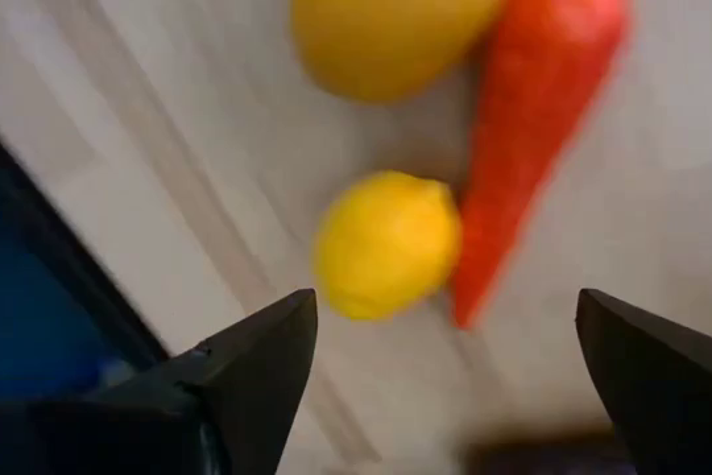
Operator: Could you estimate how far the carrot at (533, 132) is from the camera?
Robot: 15.1 centimetres.
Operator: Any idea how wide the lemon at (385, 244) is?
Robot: 6.7 centimetres.
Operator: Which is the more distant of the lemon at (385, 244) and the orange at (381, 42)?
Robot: The lemon.
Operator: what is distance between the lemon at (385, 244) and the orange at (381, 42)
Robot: 7.3 centimetres.
